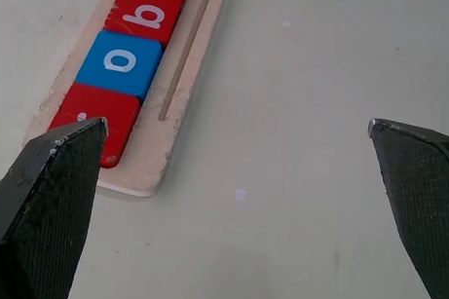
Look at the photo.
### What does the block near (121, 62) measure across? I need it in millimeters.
33 mm

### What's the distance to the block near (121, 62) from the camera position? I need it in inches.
7.1 in

